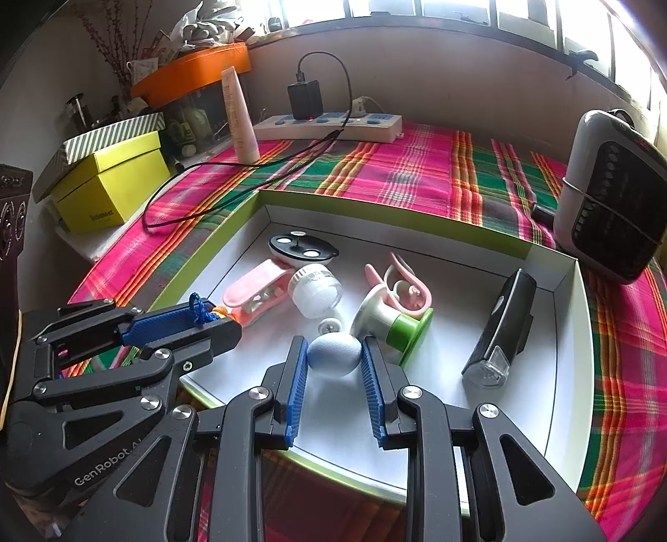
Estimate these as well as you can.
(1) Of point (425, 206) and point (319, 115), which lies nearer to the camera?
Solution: Point (425, 206)
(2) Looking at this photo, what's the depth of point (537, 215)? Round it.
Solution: 7 in
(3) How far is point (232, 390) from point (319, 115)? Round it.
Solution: 16 in
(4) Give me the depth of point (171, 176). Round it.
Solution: 15 in
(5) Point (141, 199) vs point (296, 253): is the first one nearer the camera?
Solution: No
